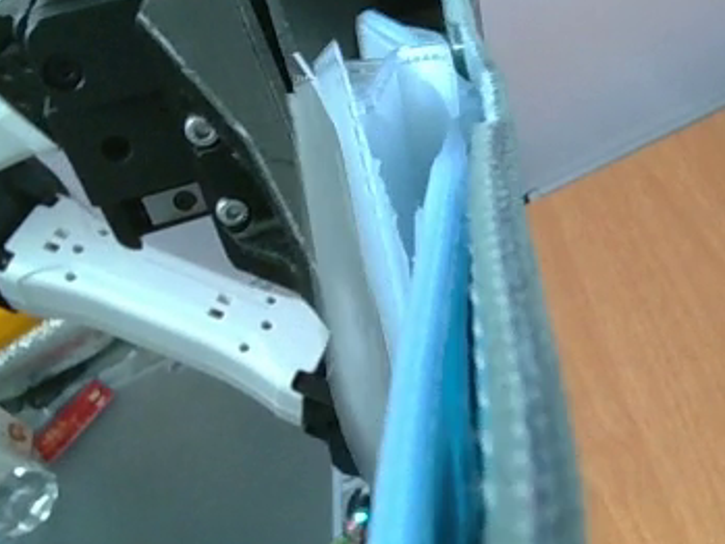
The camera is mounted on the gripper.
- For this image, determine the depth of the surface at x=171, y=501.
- approx. 70.4 centimeters
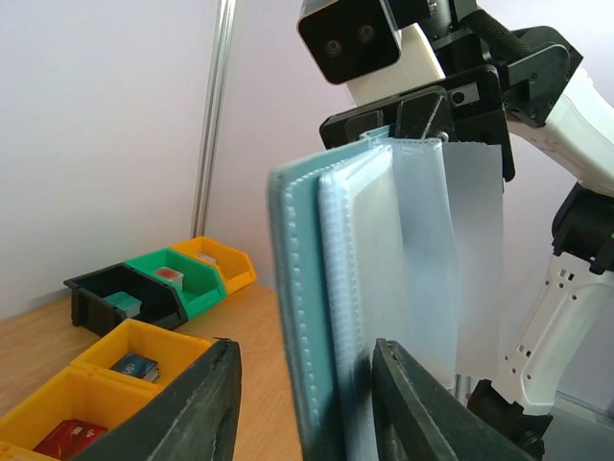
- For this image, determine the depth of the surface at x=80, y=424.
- approx. 46.4 centimeters
